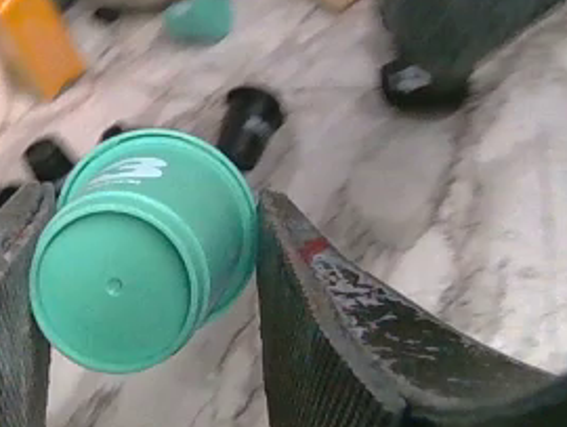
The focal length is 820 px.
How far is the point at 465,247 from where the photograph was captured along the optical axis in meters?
0.387

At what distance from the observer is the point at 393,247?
0.397m

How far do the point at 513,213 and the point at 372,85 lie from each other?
128mm

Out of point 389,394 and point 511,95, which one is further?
point 511,95

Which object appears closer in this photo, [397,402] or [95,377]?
[397,402]

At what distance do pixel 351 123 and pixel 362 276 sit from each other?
366 millimetres

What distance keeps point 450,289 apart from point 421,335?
292 millimetres

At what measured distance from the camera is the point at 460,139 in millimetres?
434

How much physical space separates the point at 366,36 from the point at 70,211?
42.4cm

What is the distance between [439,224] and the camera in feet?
1.313

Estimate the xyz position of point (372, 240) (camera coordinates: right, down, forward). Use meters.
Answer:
(0.041, 0.012, 0.404)

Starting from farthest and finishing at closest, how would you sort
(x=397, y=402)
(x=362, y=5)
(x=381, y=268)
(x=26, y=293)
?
1. (x=362, y=5)
2. (x=381, y=268)
3. (x=26, y=293)
4. (x=397, y=402)

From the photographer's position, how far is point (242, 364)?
1.231ft

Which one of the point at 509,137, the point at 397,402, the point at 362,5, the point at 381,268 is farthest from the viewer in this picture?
the point at 362,5

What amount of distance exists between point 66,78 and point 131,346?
485 mm

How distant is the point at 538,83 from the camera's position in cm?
44.6

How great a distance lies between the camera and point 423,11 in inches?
4.33

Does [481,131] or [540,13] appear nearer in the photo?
[540,13]

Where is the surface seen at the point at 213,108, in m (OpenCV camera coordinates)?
(-0.044, -0.066, 0.512)

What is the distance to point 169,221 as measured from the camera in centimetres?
11.7

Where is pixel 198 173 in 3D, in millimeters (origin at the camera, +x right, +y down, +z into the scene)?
(-15, -7, 141)

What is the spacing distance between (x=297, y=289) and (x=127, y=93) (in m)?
0.473

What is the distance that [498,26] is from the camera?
0.359 feet
